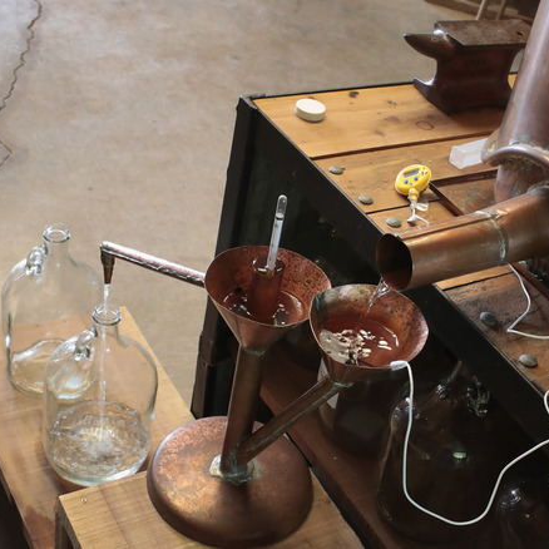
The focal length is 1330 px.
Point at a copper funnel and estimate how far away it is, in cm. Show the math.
Pixel: (342, 370)
Endpoints: (237, 460), (405, 297)
Size in pixels = √((405 − 237)² + (460 − 297)²) = 234 px
True size ≈ 30.7 cm
Depth = focal length × true size / size in pixels = 1330 × 30.7 / 234 = 174.5 cm
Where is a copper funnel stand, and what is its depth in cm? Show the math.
Pixel: (193, 448)
Endpoints: (233, 250), (233, 545)
Size in pixels = 545 − 250 = 295 px
True size ≈ 43.5 cm
Depth = focal length × true size / size in pixels = 1330 × 43.5 / 295 = 196.1 cm
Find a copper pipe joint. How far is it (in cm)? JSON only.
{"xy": [476, 240], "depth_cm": 186.7}
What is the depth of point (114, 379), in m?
2.387
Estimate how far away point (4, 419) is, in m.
2.470
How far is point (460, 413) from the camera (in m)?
2.138
